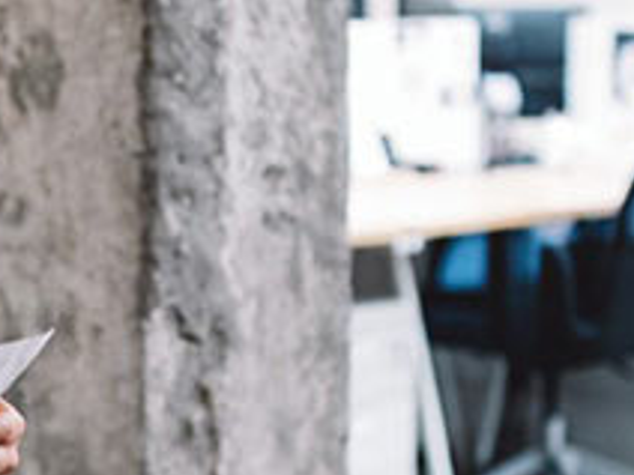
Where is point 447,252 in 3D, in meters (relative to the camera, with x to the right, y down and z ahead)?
(0.27, 0.03, 5.80)

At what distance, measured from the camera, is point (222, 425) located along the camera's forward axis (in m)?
3.50

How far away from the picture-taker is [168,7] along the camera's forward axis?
336 centimetres

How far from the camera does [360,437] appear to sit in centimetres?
550

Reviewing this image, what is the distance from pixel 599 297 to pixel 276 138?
2.21 meters

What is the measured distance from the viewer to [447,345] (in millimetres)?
5944

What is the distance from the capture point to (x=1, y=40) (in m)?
3.41

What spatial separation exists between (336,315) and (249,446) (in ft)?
0.85

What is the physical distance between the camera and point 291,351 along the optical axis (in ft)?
11.9

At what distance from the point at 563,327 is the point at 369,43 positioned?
1.35 m

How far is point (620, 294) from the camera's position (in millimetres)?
5606

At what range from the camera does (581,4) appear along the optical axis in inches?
190

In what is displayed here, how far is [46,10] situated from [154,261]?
1.11 ft

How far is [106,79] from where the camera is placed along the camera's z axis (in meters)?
3.38

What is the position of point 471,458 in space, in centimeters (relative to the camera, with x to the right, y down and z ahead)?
(33, 48, 610)

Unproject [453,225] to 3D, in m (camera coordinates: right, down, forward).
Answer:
(0.26, -0.02, 5.41)
